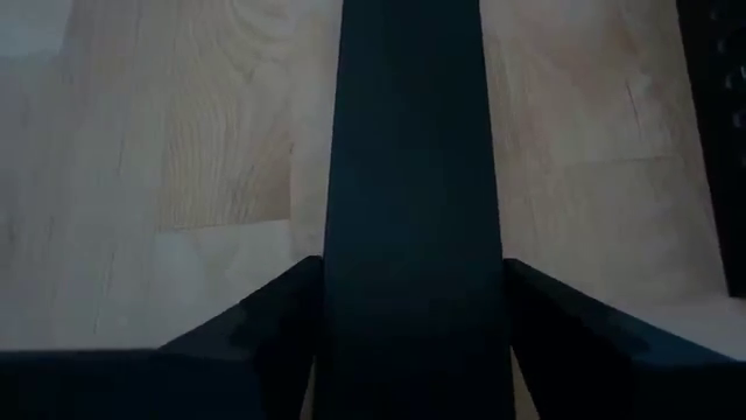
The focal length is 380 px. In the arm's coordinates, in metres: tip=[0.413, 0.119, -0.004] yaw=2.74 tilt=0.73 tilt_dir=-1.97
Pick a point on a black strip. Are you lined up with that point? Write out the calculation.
Black strip: at (415, 357)
Where the gripper would land, going straight down: (410, 275)
Offset right in the image ≈ 0.000 m
Offset up in the image ≈ -0.022 m
Image right, in the arm's axes = (cos(yaw), sin(yaw)) = (cos(2.74), sin(2.74)) = (-0.920, 0.391)
Image up, in the arm's axes = (-sin(yaw), cos(yaw)) = (-0.391, -0.920)
Move = offset right · image right + offset up · image up = 0.000 · (-0.920, 0.391) + (-0.022) · (-0.391, -0.920) = (0.009, 0.020) m
Target = tip + move = (0.413, 0.119) + (0.009, 0.020) = (0.422, 0.139) m
Length of the move = √(0.009² + 0.020²) = 0.022 m
Lined up (within 0.02 m)? 0.022 ≥ 0.02, so no
